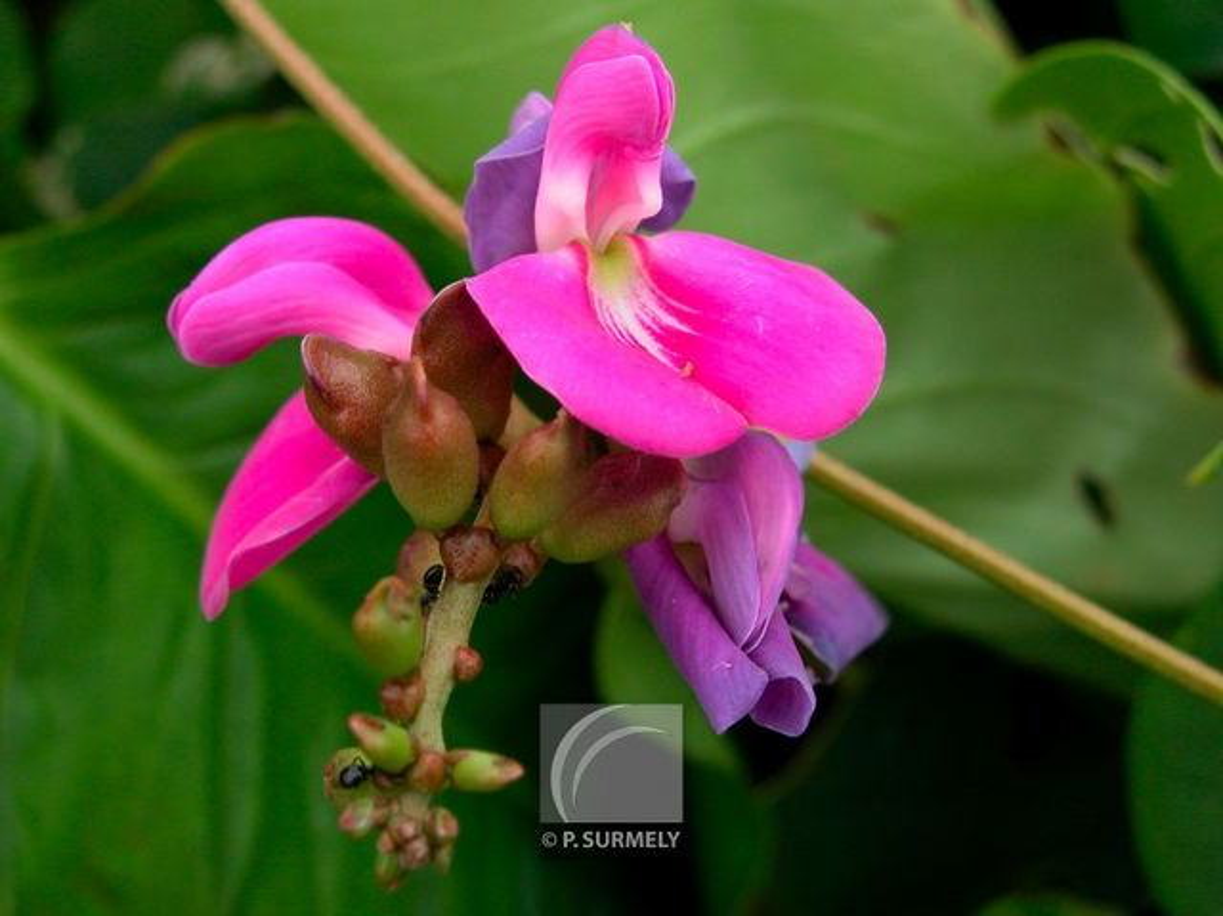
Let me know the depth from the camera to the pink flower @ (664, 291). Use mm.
The camera is 157 millimetres from the pink flower @ (664, 291).
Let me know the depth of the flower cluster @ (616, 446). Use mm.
The camera is 156 millimetres from the flower cluster @ (616, 446).
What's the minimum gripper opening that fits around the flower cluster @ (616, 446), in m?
That'd be about 0.05 metres.
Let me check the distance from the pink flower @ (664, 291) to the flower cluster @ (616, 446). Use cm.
Looks like 1 centimetre.
